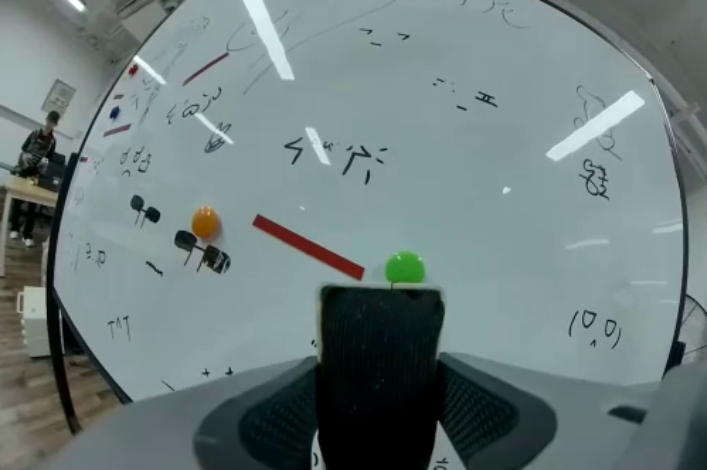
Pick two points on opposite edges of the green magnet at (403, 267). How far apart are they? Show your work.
Actual size ≈ 2.9 cm
Endpoints: (384, 268), (423, 266)
Apparent size = √((423 − 384)² + (268 − 266)²) = 39 px
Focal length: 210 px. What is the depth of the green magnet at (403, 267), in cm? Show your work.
Distance = focal length × actual size / apparent size = 210 × 2.9 / 39 = 15.6 cm
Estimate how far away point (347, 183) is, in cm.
17.2
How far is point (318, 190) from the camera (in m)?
0.173
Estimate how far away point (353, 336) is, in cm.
7.9
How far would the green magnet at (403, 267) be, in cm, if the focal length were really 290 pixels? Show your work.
Distance = focal length × actual size / apparent size = 290 × 2.9 / 39 = 21.6 cm
